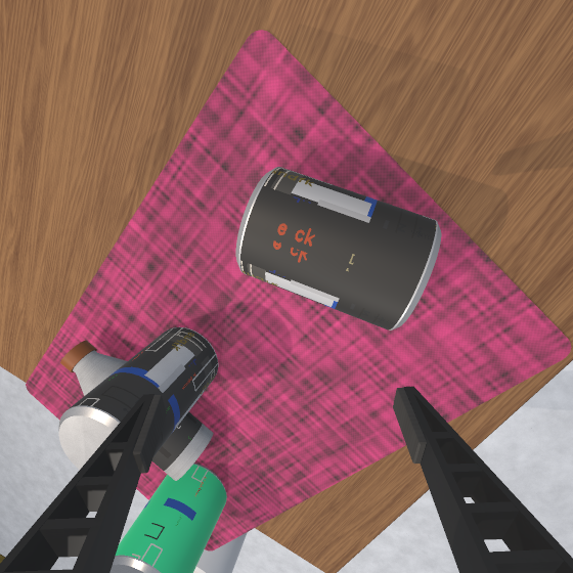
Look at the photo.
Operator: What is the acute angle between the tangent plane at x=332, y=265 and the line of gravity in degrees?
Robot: 89 degrees
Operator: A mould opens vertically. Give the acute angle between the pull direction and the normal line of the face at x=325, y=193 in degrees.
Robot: 66 degrees
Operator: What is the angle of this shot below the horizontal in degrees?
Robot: 64 degrees
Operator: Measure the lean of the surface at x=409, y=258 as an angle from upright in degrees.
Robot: 60 degrees
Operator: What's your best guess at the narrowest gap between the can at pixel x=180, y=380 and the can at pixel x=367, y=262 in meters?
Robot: 0.102 m
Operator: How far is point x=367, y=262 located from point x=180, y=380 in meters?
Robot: 0.178 m
